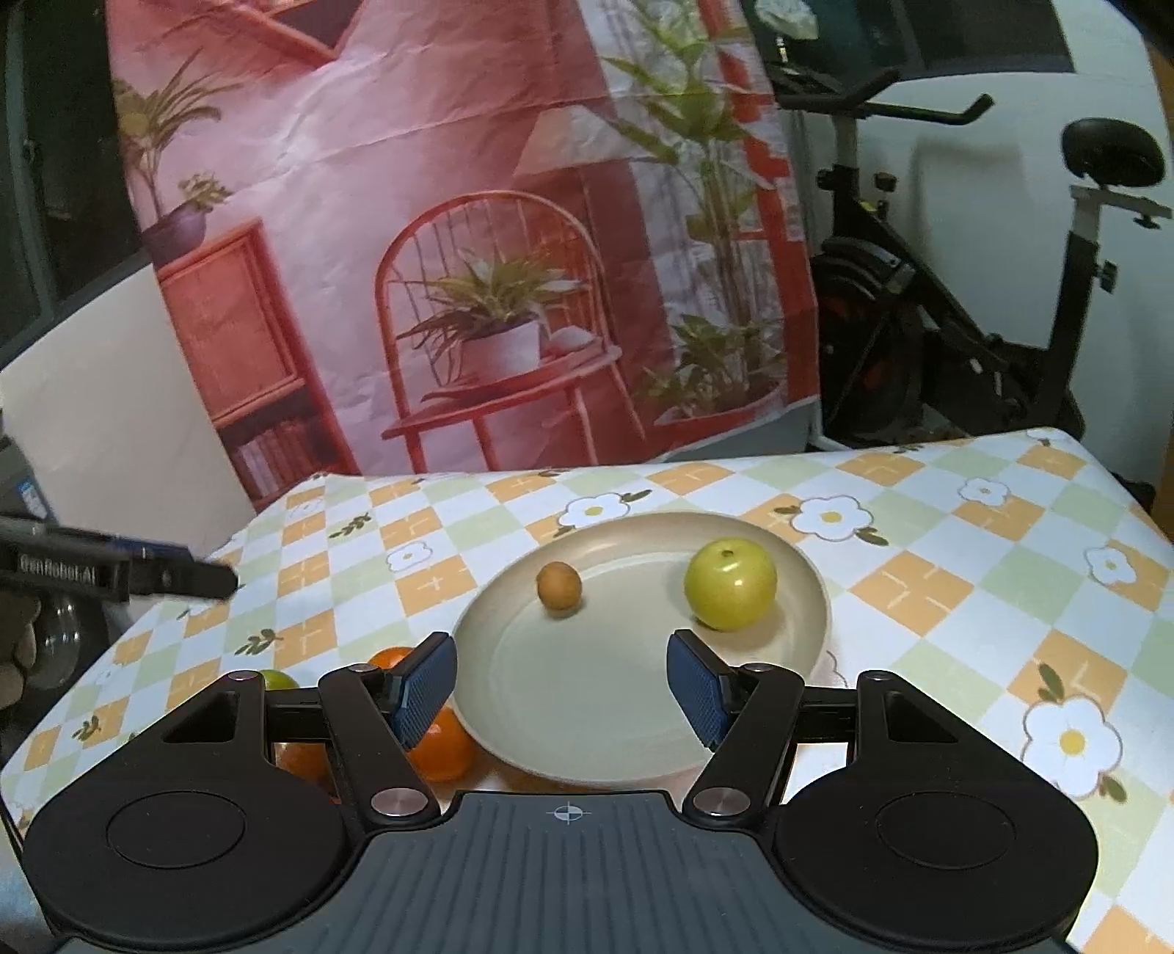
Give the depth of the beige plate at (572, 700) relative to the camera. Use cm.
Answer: 26.2 centimeters
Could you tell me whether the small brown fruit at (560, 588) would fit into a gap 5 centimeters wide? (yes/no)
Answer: Yes
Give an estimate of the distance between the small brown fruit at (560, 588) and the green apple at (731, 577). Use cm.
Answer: 10.4 centimeters
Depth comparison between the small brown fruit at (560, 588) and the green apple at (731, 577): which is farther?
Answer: The small brown fruit
